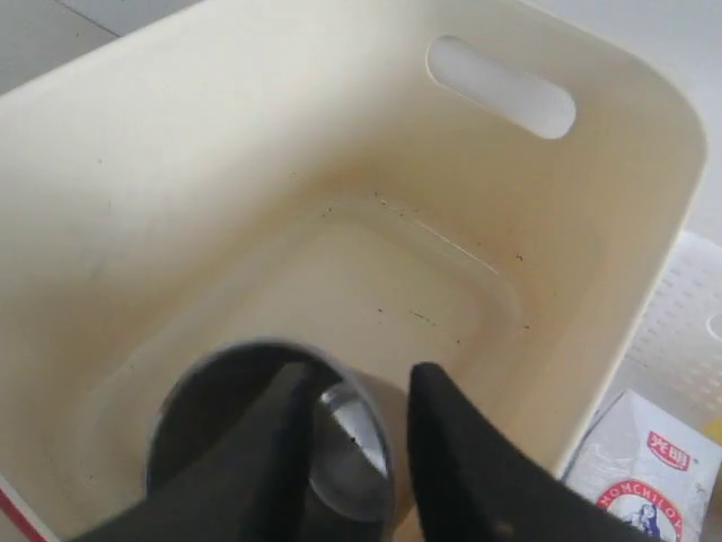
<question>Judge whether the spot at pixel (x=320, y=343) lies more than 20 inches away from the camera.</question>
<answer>no</answer>
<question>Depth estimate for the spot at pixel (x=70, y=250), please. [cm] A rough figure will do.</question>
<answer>21 centimeters</answer>
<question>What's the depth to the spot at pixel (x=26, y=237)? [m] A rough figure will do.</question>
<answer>0.19 meters</answer>
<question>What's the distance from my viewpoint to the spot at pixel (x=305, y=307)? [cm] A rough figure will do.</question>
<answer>29 centimeters</answer>
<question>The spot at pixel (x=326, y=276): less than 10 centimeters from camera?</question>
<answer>no</answer>
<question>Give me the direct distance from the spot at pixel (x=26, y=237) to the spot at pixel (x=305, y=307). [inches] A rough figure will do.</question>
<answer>5 inches</answer>
